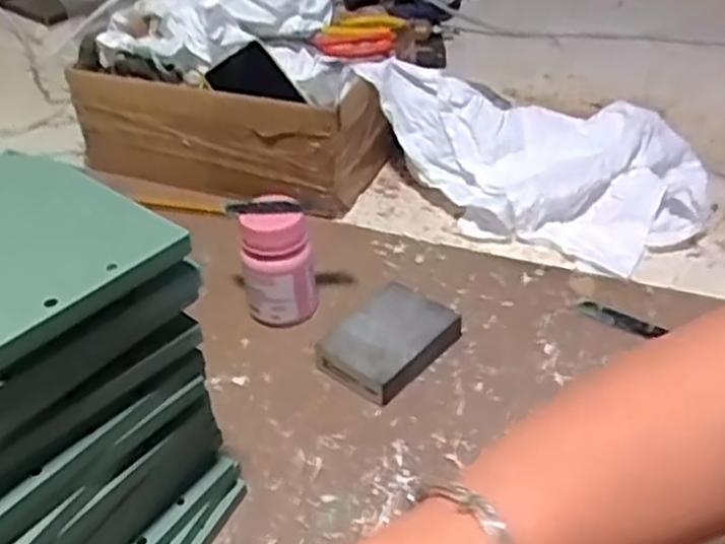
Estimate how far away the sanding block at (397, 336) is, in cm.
61.4
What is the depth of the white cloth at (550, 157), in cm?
78.2
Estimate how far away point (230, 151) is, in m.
0.783
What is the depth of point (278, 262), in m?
0.609
